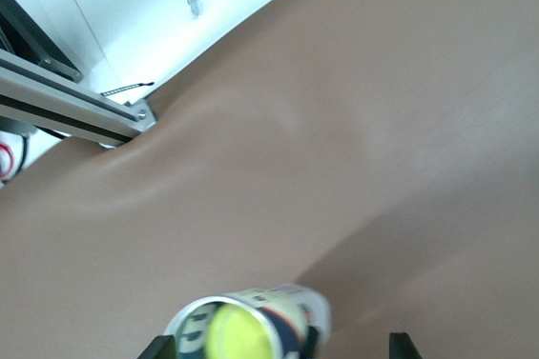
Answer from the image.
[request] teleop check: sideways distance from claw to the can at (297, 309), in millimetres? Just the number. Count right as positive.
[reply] 4
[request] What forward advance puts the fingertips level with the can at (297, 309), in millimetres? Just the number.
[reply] 113
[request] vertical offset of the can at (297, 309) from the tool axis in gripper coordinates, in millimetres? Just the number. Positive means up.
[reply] -32
